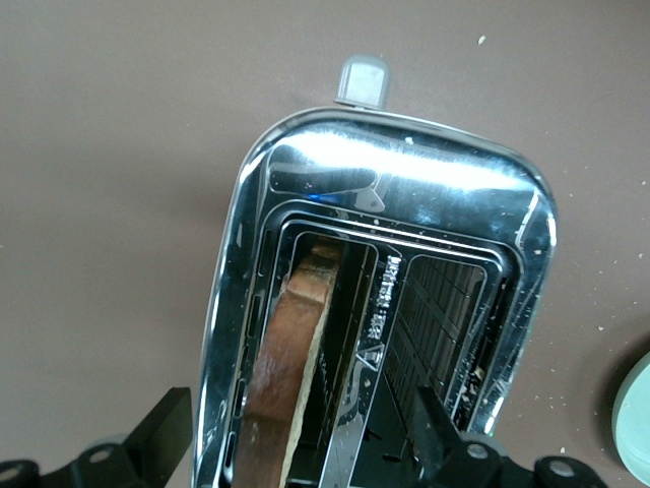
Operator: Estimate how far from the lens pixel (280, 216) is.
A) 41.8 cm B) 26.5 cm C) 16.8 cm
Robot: C) 16.8 cm
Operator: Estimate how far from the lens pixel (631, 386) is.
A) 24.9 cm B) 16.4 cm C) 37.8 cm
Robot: C) 37.8 cm
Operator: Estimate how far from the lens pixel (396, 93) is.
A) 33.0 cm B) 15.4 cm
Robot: A) 33.0 cm
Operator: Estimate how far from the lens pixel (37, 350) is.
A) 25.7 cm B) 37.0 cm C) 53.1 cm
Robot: B) 37.0 cm
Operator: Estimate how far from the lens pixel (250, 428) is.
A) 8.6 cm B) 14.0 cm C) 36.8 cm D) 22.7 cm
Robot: B) 14.0 cm
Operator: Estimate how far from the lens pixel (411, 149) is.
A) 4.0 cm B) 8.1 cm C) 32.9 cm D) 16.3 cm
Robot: D) 16.3 cm
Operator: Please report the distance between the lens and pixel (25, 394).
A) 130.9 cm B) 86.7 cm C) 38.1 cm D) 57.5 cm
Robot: C) 38.1 cm
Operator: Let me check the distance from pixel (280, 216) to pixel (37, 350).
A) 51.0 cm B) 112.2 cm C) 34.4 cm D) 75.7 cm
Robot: C) 34.4 cm
